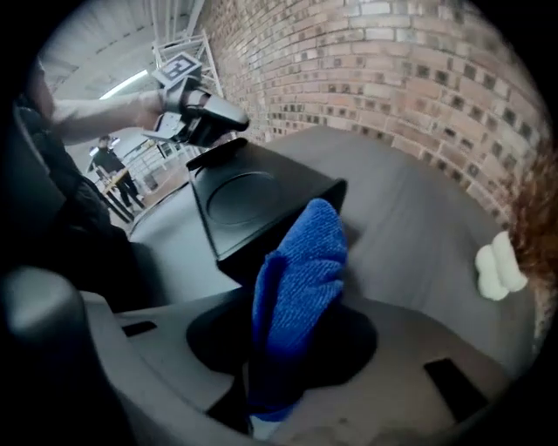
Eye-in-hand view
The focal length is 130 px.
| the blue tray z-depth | no blue tray visible |
